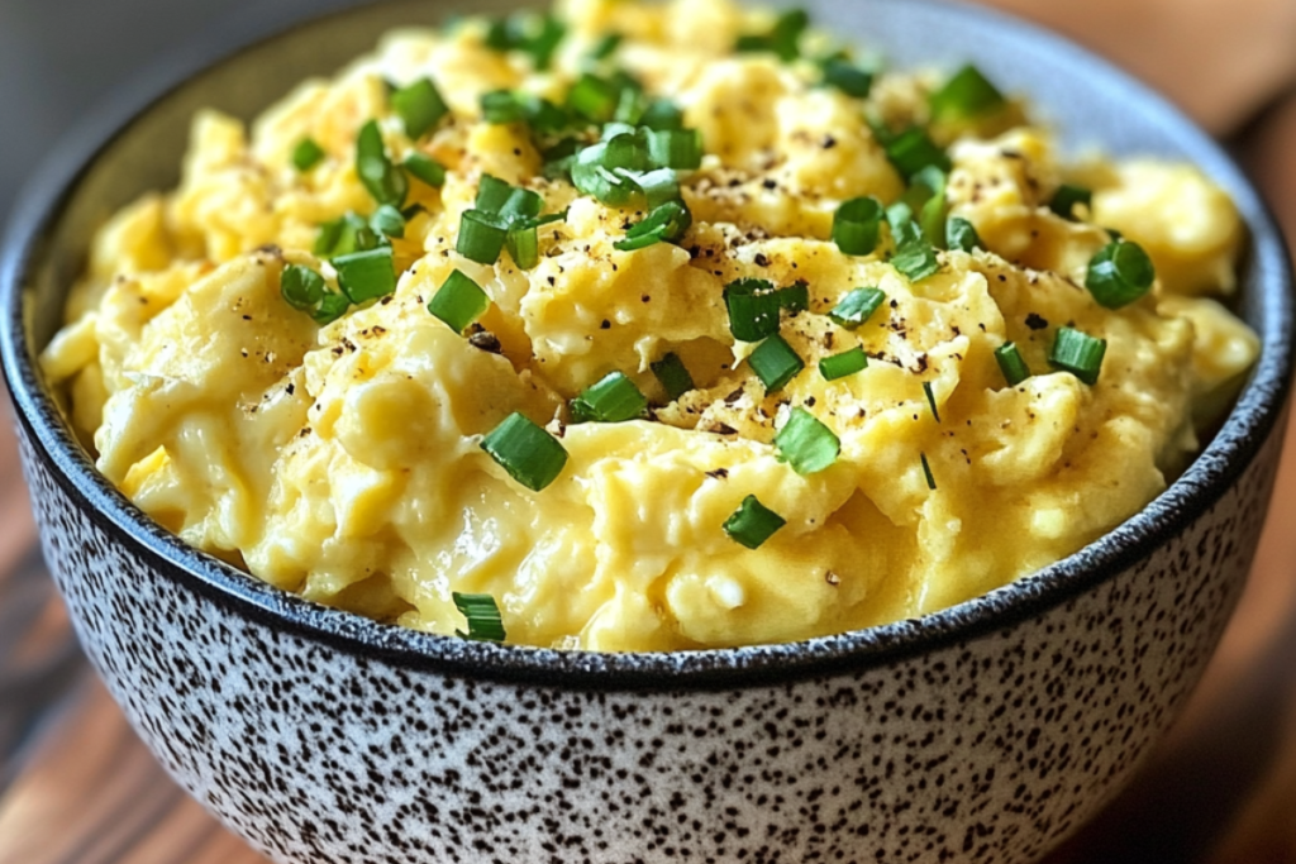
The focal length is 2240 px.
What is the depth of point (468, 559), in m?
0.226
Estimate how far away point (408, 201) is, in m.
0.260
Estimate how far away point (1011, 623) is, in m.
0.213
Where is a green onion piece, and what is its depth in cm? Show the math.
Pixel: (379, 167)
Edges: (362, 127), (395, 206)
Span in the image = sqrt((395 - 362)^2 + (206 - 127)^2) = 86 px
Physical span: about 1.0 cm
Depth = focal length * physical span / span in the image = 2240 * 1.0 / 86 = 26.0 cm
